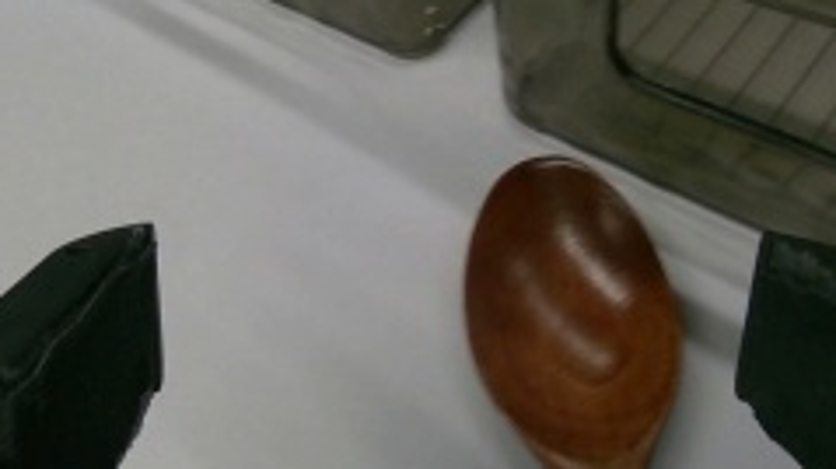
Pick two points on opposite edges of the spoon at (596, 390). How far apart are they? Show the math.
Actual size ≈ 3.4 cm
Opposite edges: (512, 424), (678, 358)
Size in the image = √((678 − 512)² + (424 − 358)²) = 179 px
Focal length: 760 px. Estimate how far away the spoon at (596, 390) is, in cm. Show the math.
Distance = focal length × actual size ÷ size in the image = 760 × 3.4 ÷ 179 = 14.4 cm
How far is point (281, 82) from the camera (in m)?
0.226
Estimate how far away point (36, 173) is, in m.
0.227
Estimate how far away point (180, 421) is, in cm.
16.9
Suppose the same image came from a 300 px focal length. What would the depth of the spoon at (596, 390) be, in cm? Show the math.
Distance = focal length × actual size ÷ size in the image = 300 × 3.4 ÷ 179 = 5.7 cm
